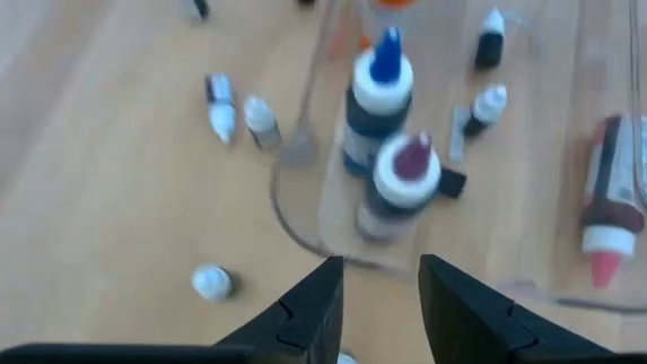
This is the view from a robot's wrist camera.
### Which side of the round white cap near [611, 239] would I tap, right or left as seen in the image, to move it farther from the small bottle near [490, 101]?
left

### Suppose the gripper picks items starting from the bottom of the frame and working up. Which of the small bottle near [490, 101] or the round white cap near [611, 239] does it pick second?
the small bottle

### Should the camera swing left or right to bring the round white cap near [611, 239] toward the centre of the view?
right

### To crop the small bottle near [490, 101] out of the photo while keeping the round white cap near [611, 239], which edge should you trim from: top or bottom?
top

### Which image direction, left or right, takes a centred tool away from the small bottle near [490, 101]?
left

